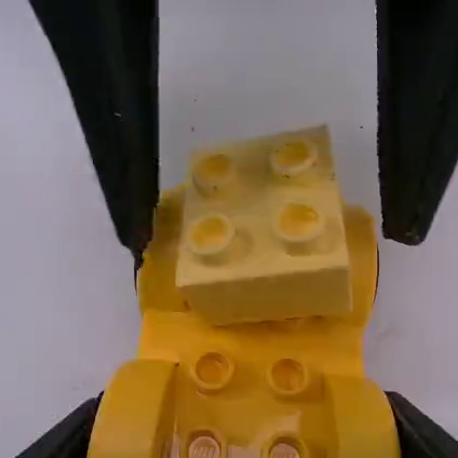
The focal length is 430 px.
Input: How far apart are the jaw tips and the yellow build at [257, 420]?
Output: 1.1 centimeters
